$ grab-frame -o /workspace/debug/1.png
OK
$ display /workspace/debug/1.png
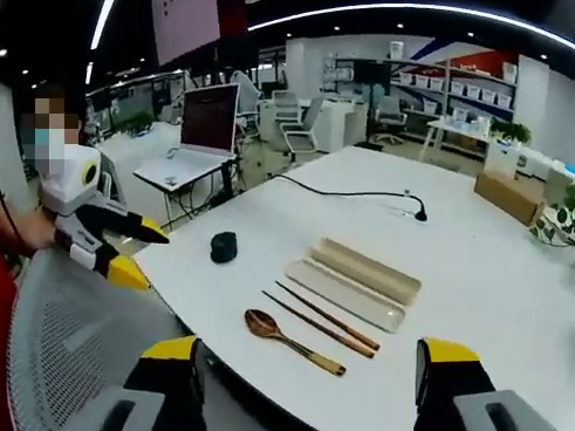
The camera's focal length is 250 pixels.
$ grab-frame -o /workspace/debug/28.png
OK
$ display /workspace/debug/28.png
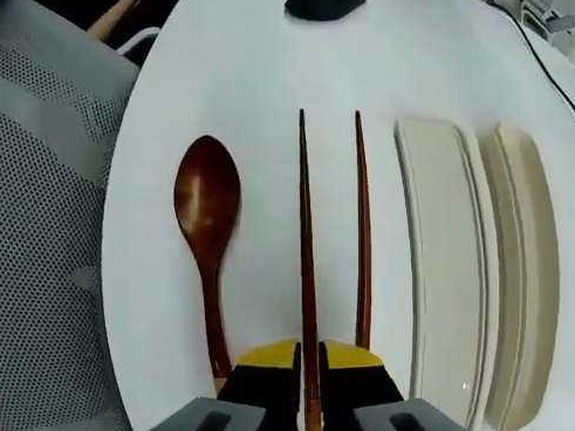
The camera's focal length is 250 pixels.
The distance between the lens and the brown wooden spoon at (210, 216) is 5 inches.
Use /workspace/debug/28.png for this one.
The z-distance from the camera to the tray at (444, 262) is 5 inches.
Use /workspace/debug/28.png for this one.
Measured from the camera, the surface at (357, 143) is 6 inches away.
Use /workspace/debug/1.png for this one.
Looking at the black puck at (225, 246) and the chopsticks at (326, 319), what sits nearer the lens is the chopsticks.
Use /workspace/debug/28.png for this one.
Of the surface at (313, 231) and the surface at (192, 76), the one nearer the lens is the surface at (313, 231).
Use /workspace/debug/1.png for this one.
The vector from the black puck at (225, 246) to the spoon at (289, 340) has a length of 10 inches.
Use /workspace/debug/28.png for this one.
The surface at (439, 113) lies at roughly 6 inches from the camera.
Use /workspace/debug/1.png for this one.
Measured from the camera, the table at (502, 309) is 13 inches away.
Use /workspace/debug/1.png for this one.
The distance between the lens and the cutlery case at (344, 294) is 17 inches.
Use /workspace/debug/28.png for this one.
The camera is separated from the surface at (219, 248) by 5 inches.
